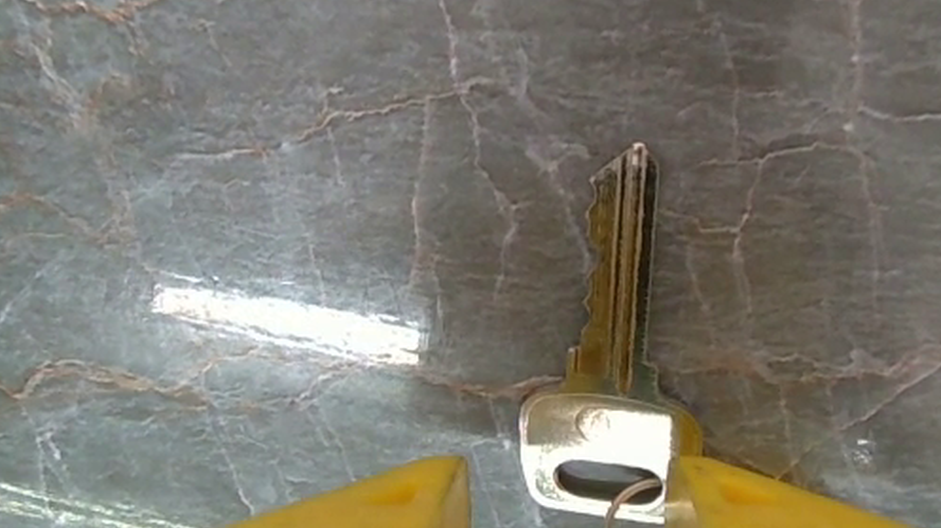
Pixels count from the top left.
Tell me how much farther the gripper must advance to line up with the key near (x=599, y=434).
0.8 cm
